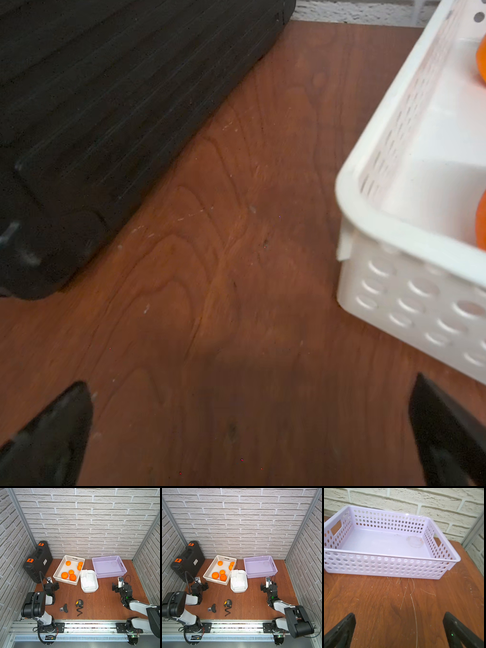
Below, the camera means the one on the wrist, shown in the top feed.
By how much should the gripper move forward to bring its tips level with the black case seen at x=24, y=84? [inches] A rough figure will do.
About 3 in.

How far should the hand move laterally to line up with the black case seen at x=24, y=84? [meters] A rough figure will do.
Best guess: 0.09 m to the left.

